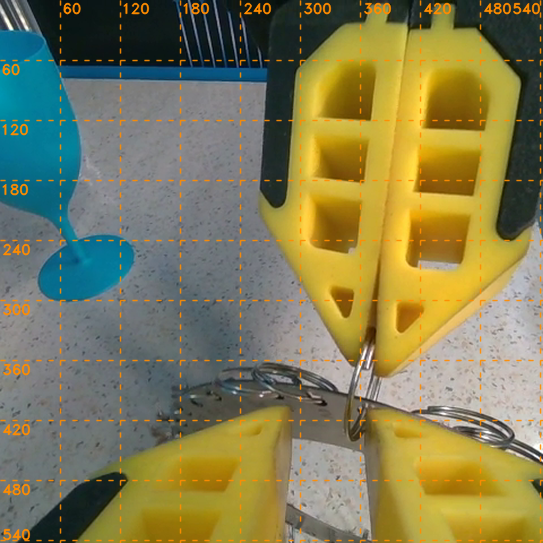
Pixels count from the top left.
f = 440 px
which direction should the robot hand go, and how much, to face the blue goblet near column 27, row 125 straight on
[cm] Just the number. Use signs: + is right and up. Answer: -16.9, +3.5
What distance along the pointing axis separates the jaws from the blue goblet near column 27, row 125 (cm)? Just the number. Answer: 18.4
